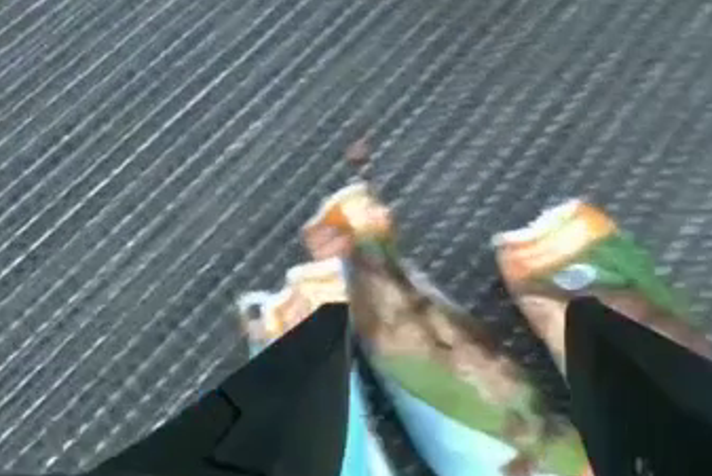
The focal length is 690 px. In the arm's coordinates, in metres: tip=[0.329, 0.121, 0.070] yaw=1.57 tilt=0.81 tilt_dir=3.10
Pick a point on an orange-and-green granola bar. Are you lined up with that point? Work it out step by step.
Orange-and-green granola bar: pixel (448, 369)
Where the gripper would land if lowered vertically: (426, 389)
Offset right in the image ≈ 0.005 m
Offset up in the image ≈ 0.005 m
Image right, in the arm's axes = (cos(yaw), sin(yaw)) = (cos(1.57), sin(1.57)) = (0.001, 1.000)
Image up, in the arm's axes = (-sin(yaw), cos(yaw)) = (-1.000, 0.001)
Move = offset right · image right + offset up · image up = 0.005 · (0.001, 1.000) + 0.005 · (-1.000, 0.001) = (-0.005, 0.005) m
Target = tip + move = (0.329, 0.121) + (-0.005, 0.005) = (0.324, 0.126) m
Distance to move = √((-0.005)² + 0.005²) = 0.007 m
Lined up (within 0.02 m)? 0.007 < 0.02, so yes
